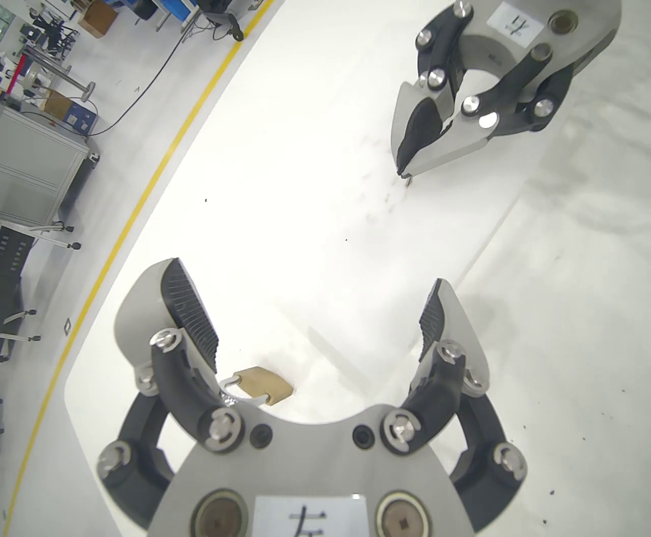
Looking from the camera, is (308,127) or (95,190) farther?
(95,190)

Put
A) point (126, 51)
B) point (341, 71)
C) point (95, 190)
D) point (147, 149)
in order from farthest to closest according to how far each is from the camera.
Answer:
1. point (126, 51)
2. point (95, 190)
3. point (147, 149)
4. point (341, 71)

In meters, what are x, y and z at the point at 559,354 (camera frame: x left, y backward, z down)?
(-0.163, -0.152, 0.058)

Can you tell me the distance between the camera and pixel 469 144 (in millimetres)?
132

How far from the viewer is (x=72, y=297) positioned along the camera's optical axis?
6.617 feet

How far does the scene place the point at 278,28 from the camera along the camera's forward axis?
0.330m

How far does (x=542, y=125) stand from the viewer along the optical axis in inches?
4.59

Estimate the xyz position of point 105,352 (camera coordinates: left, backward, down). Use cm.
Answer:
(31.4, -34.4, 12.4)

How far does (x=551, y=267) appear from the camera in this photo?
0.163 meters

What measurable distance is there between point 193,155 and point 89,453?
46.1cm

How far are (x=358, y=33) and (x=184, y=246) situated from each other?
1.085 ft

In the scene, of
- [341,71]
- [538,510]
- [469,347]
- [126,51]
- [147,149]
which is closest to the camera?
[469,347]

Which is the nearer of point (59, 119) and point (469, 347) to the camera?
point (469, 347)

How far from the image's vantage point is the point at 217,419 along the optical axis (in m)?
0.063

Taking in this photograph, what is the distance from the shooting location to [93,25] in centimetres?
342.8

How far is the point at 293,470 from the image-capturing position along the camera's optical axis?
0.183 feet

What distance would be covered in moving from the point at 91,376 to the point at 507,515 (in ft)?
1.690

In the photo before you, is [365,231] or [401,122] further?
[365,231]

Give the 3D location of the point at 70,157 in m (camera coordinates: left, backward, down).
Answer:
(2.442, -2.220, -1.099)

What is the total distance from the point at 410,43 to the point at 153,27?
4.008 metres

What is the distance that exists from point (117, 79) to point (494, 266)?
4.161m

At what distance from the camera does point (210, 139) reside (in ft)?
1.102
